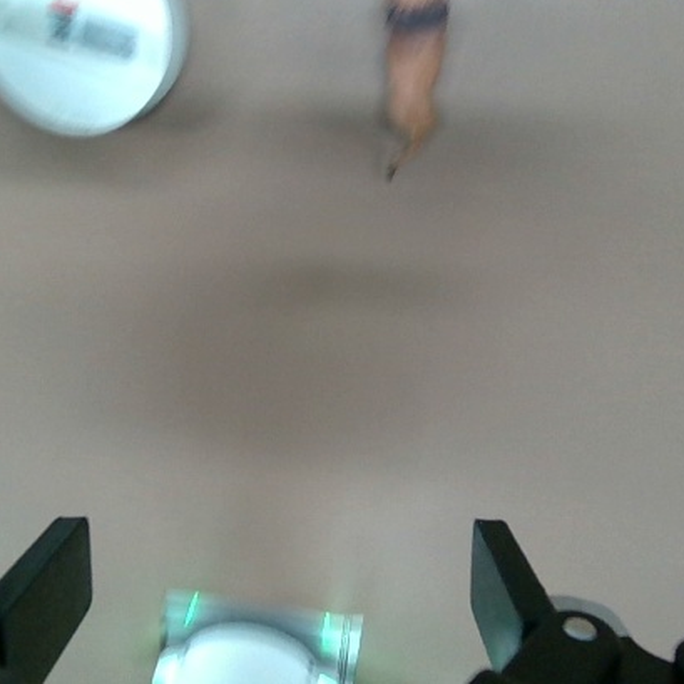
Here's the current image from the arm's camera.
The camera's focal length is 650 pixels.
Q1. Vertically, in the tool's frame, how far is it from the tool tip's line to the lion statue?
A1. Up: 17.7 cm.

Q2. How far forward, along the gripper's axis, is the lion statue from the tips of the jaws?
A2. 19.4 cm.

Q3. left or right of the jaws: the lion statue
A3. Right.

